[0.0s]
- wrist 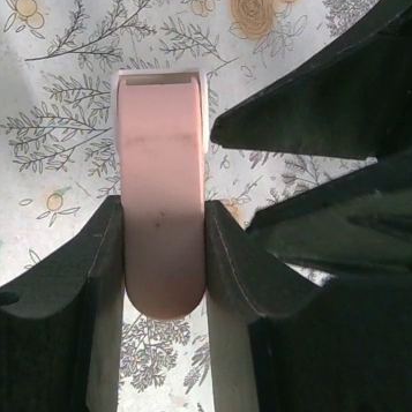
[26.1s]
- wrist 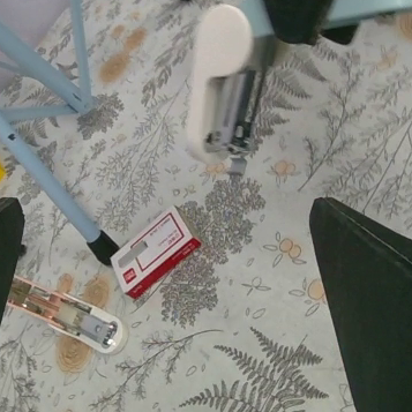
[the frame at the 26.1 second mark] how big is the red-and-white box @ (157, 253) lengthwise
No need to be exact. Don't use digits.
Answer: Sixty-eight millimetres.
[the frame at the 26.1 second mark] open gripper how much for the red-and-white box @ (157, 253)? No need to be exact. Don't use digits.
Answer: Thirty-nine millimetres.
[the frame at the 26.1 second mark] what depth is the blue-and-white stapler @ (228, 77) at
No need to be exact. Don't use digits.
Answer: One hundred eighty-one millimetres.
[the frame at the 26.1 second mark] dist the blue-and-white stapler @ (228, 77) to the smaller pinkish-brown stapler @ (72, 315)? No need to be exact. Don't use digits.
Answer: Two hundred sixty-nine millimetres.
